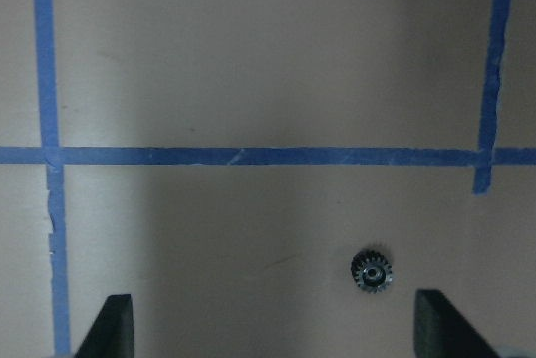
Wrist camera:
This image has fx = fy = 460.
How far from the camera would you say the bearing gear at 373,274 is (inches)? 10.5 inches
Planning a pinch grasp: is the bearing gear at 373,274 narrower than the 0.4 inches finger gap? no
